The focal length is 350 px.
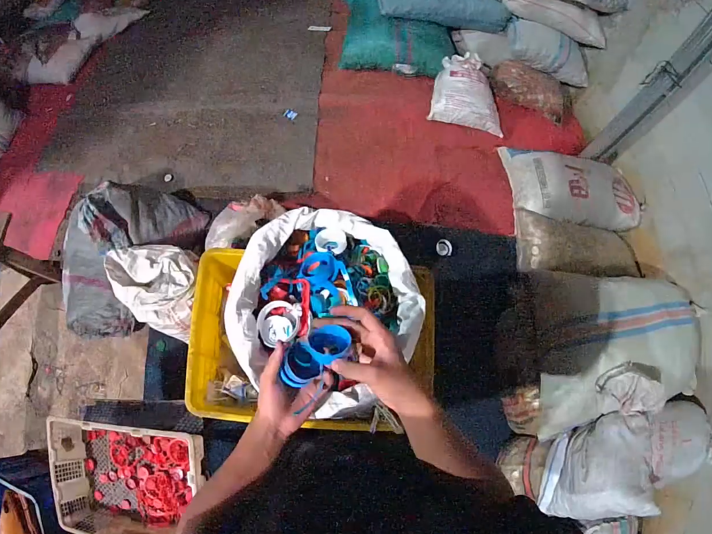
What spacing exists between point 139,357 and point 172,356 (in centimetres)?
16.7

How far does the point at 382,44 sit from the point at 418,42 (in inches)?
9.36

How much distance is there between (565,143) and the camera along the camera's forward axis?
73.81 inches

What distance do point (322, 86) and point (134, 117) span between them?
1143 mm

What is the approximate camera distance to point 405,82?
193.0 cm

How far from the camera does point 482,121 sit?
1742 mm

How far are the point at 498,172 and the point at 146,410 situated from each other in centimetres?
188.0

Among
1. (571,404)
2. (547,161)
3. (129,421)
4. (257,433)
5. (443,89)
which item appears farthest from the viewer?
(443,89)

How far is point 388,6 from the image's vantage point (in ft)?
5.447

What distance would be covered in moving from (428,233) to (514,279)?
17.74 inches

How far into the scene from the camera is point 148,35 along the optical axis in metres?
1.805

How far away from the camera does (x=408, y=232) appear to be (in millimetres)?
1622

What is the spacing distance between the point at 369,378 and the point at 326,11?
8.844 ft

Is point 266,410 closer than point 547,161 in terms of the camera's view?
Yes

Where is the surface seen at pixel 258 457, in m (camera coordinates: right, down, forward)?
(-0.134, 0.263, 0.424)

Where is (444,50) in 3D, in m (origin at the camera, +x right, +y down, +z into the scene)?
(0.585, -1.407, 1.918)

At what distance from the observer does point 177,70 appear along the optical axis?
5.954ft

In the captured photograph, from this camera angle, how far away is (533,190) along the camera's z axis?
1511mm

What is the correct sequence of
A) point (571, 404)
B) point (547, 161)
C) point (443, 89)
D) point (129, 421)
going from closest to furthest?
point (129, 421) → point (571, 404) → point (547, 161) → point (443, 89)

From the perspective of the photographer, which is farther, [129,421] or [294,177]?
[294,177]

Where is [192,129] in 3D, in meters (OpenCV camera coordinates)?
(-0.898, -0.780, 1.704)

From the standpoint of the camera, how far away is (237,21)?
201.9 cm

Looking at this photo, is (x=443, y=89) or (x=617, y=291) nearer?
(x=617, y=291)
